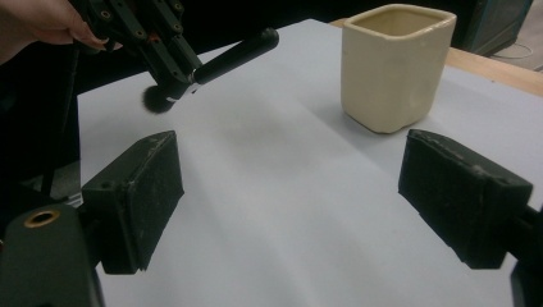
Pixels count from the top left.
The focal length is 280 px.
Locate the cup with one point.
Answer: <398, 65>
How much distance lies between pixel <502, 113> and pixel <133, 77>, point to point in meters?
Answer: 0.563 m
Given pixel <259, 138> and pixel <56, 24>, return the one closer to the camera.
Answer: pixel <56, 24>
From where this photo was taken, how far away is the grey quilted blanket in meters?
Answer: not in this picture
